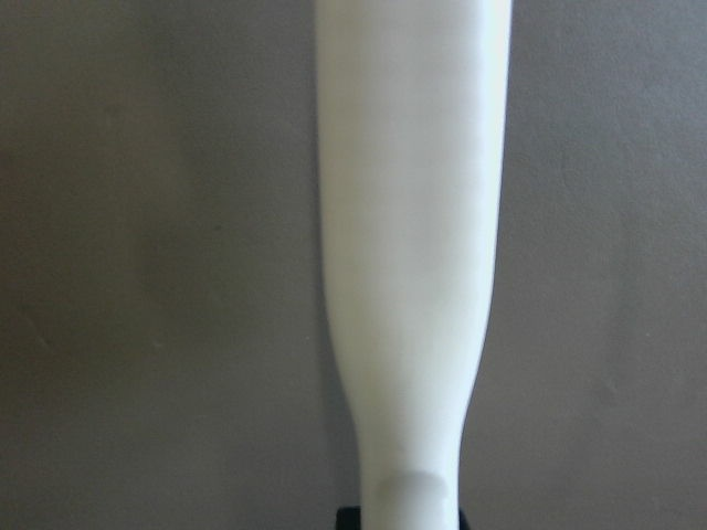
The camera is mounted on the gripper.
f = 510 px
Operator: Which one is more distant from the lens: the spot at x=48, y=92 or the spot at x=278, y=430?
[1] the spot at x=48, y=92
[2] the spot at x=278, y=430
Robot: [2] the spot at x=278, y=430
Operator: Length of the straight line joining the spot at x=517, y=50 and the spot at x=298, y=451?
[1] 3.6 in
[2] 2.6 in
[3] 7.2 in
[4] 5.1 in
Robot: [3] 7.2 in
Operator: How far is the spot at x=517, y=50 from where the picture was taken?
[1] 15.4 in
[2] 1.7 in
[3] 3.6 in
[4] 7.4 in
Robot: [4] 7.4 in
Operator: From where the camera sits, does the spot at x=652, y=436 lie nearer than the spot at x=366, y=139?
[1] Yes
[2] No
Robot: [2] No
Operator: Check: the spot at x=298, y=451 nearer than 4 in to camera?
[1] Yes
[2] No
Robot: [2] No
